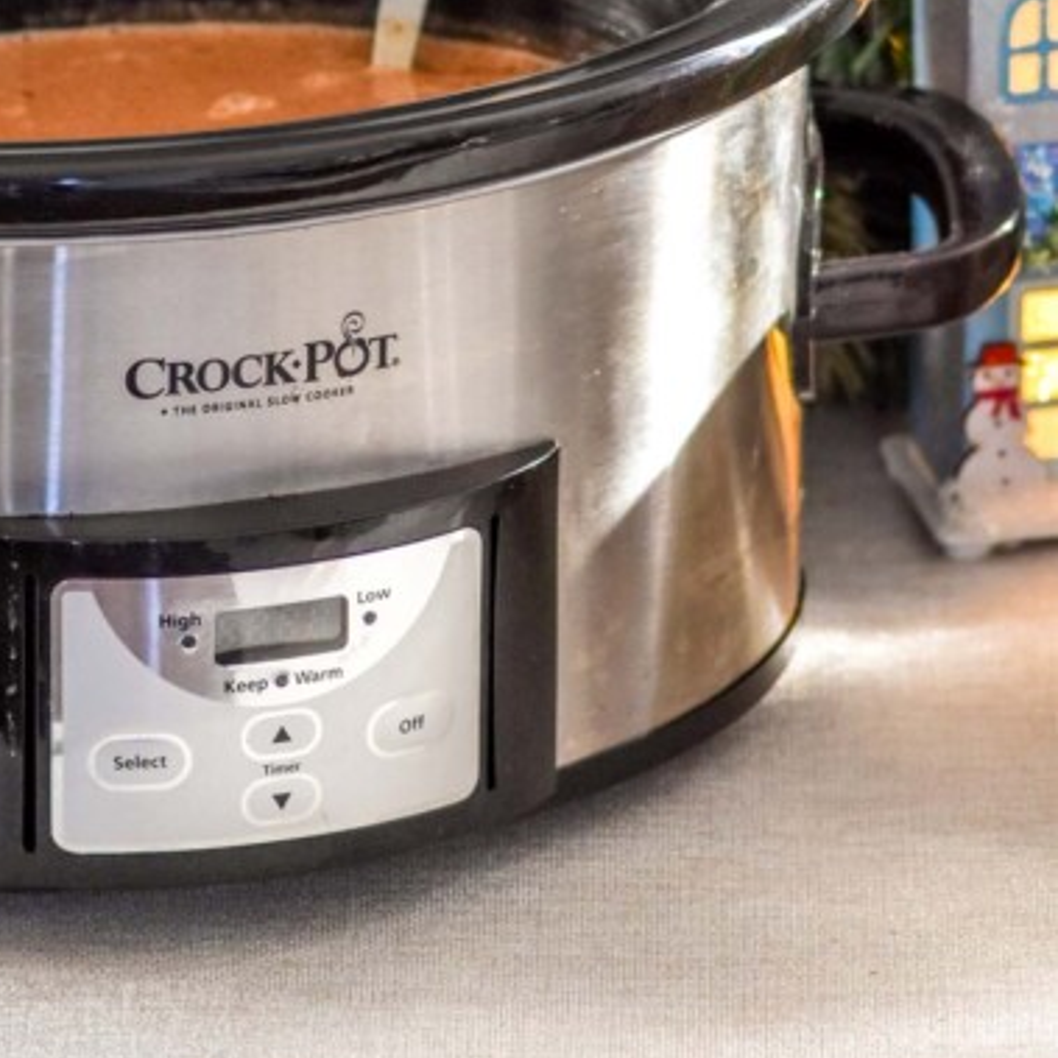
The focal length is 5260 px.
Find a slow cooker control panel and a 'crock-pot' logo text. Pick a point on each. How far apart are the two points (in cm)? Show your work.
Slow cooker control panel: at (238, 679), depth ≈ 100.1 cm
'crock-pot' logo text: at (263, 372), depth ≈ 99.0 cm
Difference in the image plane ≈ 5.9 cm
Depth difference = 100.1 − 99.0 = 1.1 cm
Distance = √(difference in the image plane² + depth difference²) = √(5.9² + 1.1²) = 6.0 cm
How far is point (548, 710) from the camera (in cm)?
103.8
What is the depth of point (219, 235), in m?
0.979
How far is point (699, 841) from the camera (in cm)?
105.6
